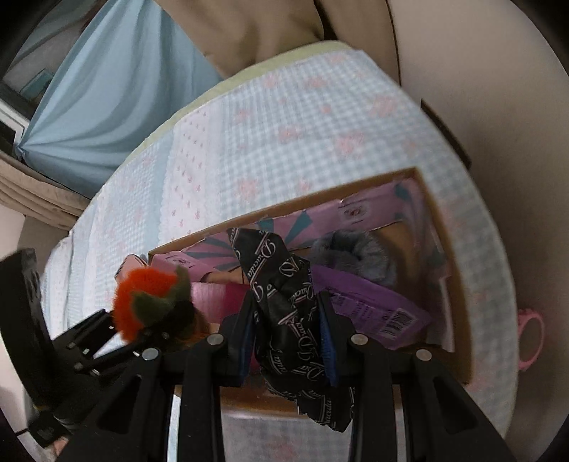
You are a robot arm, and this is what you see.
**depth from camera for the black patterned cloth near (281, 306)**
around 10.2 centimeters

**I need to know which of pixel (157, 180) and pixel (320, 168) is farther from the camera.**
pixel (157, 180)

**Range to pixel (121, 187)?**
around 56.3 centimeters

**Estimate how far from the lens pixel (230, 266) is.**
around 26.8 centimeters

**What's the z-distance of pixel (321, 391) from the camera?**
around 9.0 centimeters

